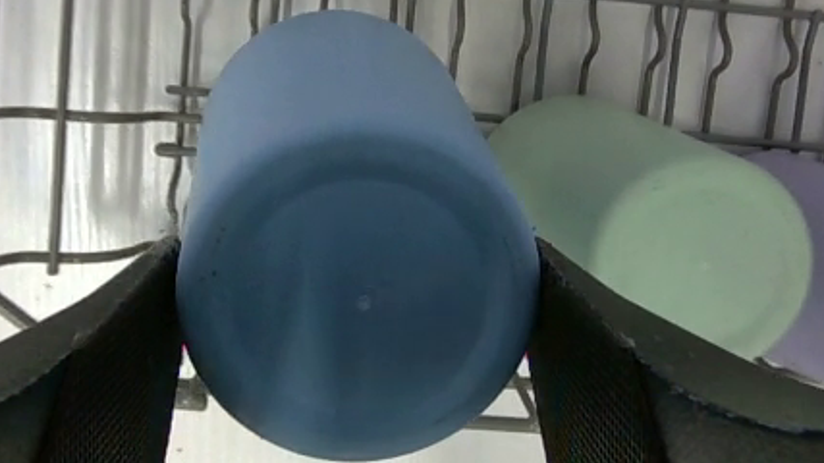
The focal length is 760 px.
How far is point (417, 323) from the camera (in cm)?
12.2
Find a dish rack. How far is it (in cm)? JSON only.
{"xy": [759, 45], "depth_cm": 33.0}
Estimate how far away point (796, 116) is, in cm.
33.0
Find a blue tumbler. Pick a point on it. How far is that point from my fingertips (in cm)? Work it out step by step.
Where the fingertips would meet: at (353, 253), depth ≈ 14.9 cm
Blue tumbler: at (359, 253), depth ≈ 11.9 cm
Ahead = object depth - fingertip depth = 11.9 - 14.9 = -3.0 cm
Right of the fingertips ≈ 0.1 cm
Down from the fingertips ≈ -0.4 cm
Distance = √(ahead² + right² + down²) = √((-3.0)² + 0.1² + (-0.4)²) = 3.0 cm
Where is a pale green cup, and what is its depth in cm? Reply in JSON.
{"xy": [686, 228], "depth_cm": 19.7}
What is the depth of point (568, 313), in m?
0.112
